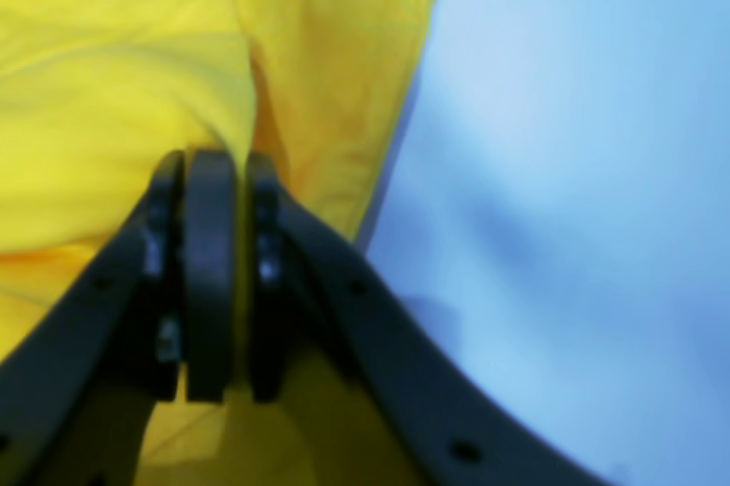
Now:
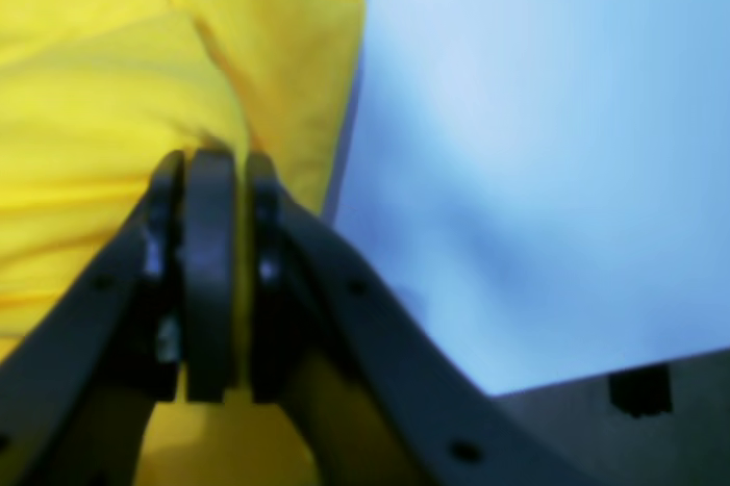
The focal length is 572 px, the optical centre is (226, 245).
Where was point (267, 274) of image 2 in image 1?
on the gripper
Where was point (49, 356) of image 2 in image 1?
on the gripper
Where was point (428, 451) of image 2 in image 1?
on the gripper
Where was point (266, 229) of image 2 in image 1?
on the gripper
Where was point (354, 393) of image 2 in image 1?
on the gripper
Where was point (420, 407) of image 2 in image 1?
on the gripper
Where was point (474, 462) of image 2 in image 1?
on the gripper
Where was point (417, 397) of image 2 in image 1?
on the gripper
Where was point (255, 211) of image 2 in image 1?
on the gripper
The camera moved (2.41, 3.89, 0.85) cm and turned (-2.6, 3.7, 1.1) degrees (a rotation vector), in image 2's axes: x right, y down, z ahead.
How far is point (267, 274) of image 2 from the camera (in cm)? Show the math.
Match in image 1: it moves with the camera, so can't triangulate
Estimated depth ≈ 9.1 cm
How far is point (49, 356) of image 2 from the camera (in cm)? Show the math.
Match in image 1: it moves with the camera, so can't triangulate
Estimated depth ≈ 7.2 cm
